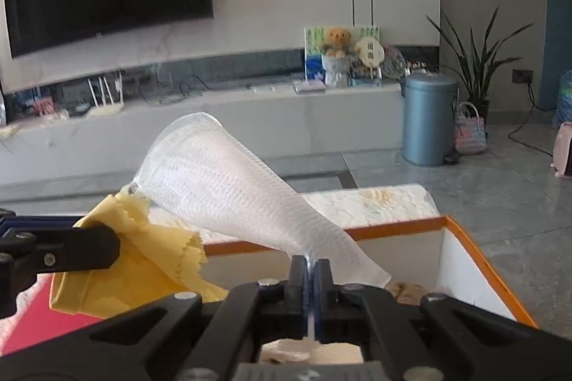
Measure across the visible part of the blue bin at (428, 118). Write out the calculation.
True size: about 24.0 cm
Edge pixels: (402, 118), (455, 119)
Apparent size = sqrt((455 - 402)^2 + (119 - 118)^2) = 53 px
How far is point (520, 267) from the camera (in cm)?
103.6
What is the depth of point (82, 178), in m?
1.721
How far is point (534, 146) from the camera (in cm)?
183.8
